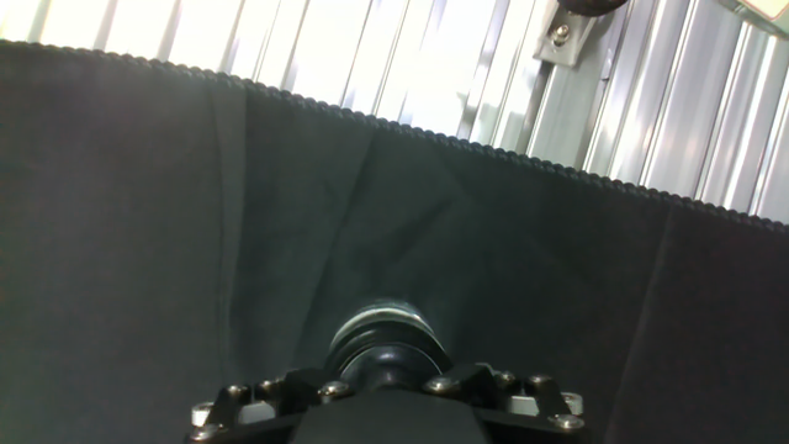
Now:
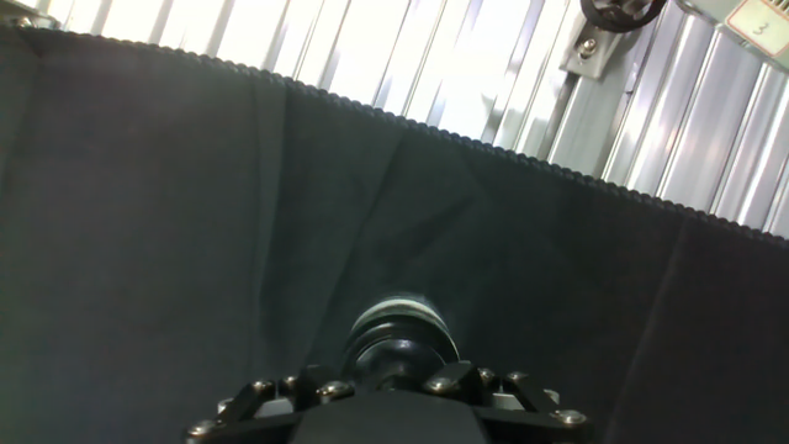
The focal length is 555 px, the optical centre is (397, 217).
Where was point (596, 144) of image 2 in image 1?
[575, 135]
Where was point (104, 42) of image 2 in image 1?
[43, 50]
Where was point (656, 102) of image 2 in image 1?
[634, 88]
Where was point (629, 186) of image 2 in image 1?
[612, 176]
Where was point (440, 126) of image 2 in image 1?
[413, 124]
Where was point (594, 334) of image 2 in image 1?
[586, 333]
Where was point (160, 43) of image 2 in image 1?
[106, 49]
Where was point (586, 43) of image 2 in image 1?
[559, 30]
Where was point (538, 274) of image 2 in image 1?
[524, 273]
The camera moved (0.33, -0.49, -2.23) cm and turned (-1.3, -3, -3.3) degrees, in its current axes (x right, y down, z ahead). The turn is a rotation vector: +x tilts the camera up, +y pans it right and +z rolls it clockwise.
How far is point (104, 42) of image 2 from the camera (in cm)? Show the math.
In image 1: (43, 50)
Lens distortion: small
Corrected for the turn = (43, 50) rotated by (1.3, 3, 3.3) degrees = (90, 23)
Parallax in y = 23 - 42 = -19 px
Pixels from centre = 23 - 217 = -194 px
Depth = (focal length · move down - pixels from centre · move ahead) / parallax = (555 · (-0.49) - (-194) · (-2.23)) / (-19) = (-271.95 - 432.62) / (-19) = -704.57 / (-19) = 37.1 cm
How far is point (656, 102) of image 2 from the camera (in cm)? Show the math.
In image 1: (634, 88)
Lens distortion: small
Corrected for the turn = (634, 88) rotated by (1.3, 3, 3.3) degrees = (678, 86)
Parallax in x = 678 - 656 = 22 px
Pixels from centre = 678 - 397 = 281 px
Depth = (focal length · move right - pixels from centre · move ahead) / parallax = (555 · 0.33 - 281 · (-2.23)) / 22 = (183.15 - (-626.63)) / 22 = 809.78 / 22 = 36.8 cm
